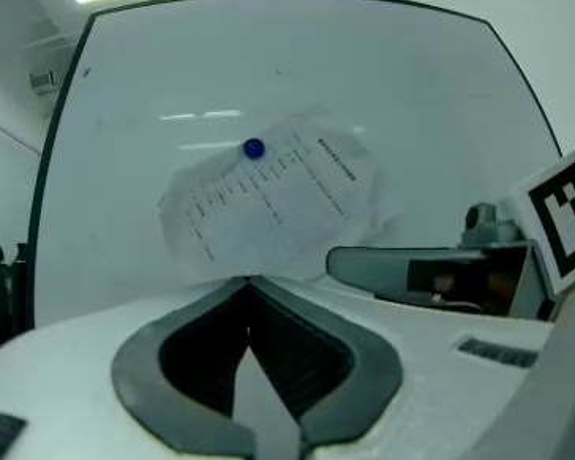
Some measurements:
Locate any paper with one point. <272, 198>
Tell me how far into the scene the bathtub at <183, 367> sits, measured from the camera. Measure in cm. no bathtub in this image
